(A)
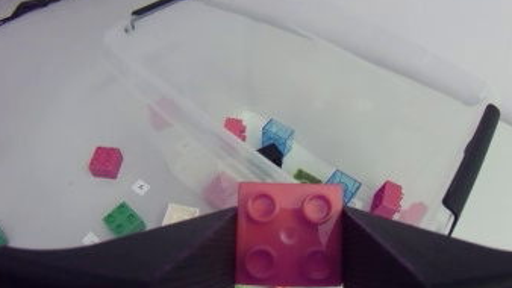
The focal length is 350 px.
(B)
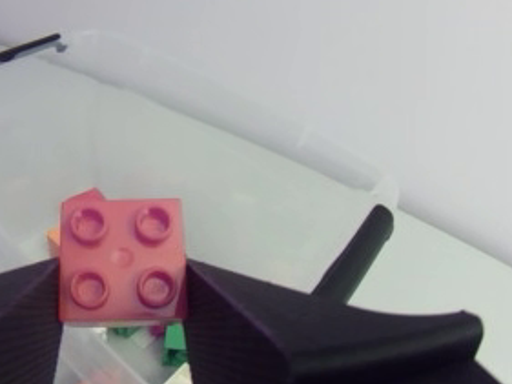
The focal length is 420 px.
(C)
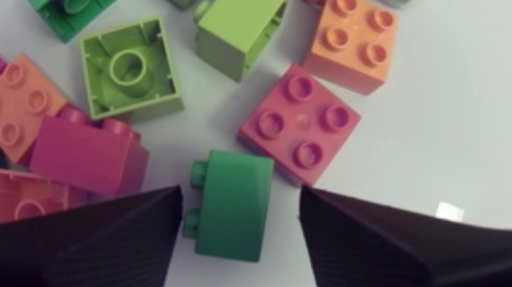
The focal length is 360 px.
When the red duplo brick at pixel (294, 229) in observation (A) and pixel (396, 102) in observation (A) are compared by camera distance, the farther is pixel (396, 102) in observation (A).
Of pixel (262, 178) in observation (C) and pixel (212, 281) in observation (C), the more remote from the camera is pixel (212, 281) in observation (C).
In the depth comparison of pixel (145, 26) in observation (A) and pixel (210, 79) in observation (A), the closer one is pixel (145, 26) in observation (A).
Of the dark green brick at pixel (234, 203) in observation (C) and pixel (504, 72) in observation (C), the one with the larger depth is pixel (504, 72) in observation (C).
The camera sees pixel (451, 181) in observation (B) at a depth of 471 mm.
